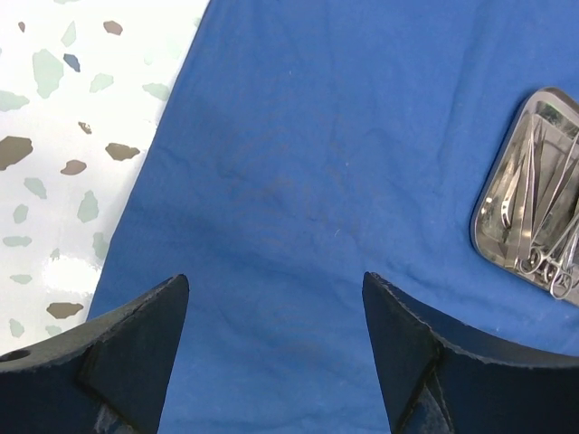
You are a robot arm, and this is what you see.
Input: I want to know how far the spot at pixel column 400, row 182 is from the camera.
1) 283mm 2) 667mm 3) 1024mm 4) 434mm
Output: 1
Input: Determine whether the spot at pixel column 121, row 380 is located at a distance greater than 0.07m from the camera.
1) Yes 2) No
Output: 1
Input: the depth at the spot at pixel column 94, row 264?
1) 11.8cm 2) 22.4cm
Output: 2
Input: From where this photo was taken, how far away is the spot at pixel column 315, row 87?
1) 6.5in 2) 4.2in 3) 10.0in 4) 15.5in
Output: 3
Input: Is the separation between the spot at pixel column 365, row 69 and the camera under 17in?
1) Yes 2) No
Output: 1
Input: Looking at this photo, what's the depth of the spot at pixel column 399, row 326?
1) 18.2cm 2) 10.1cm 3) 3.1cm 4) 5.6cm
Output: 2
